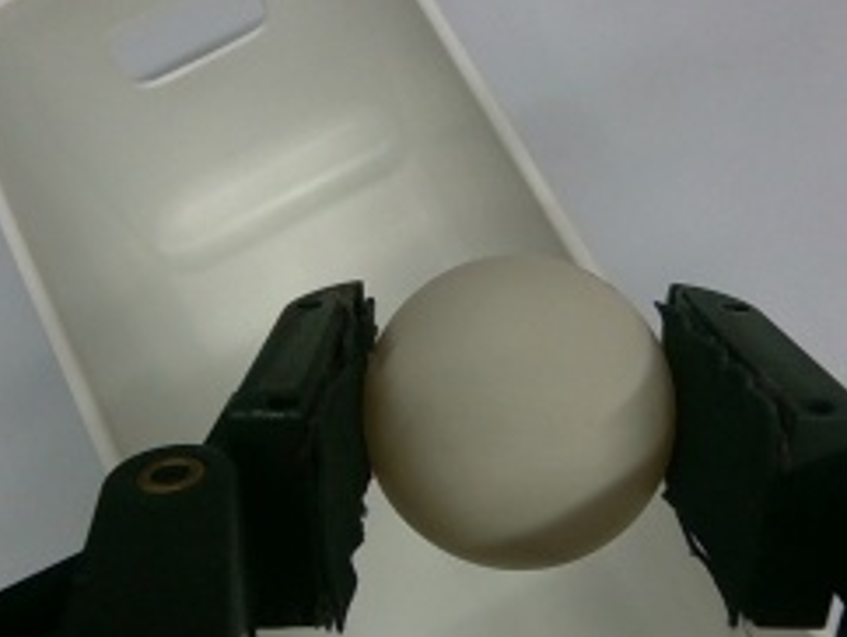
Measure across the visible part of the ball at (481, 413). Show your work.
Actual size ≈ 3.7 cm
Edges: (369, 413), (673, 413)
Size in the image = 673 - 369 = 304 px
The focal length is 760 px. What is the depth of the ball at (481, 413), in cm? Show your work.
Distance = focal length × actual size / size in the image = 760 × 3.7 / 304 = 9.2 cm
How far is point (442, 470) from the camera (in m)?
0.088
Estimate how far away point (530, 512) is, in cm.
8.7
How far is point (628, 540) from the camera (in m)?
0.211
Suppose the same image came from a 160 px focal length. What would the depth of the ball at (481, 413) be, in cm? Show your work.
Distance = focal length × actual size / size in the image = 160 × 3.7 / 304 = 1.9 cm
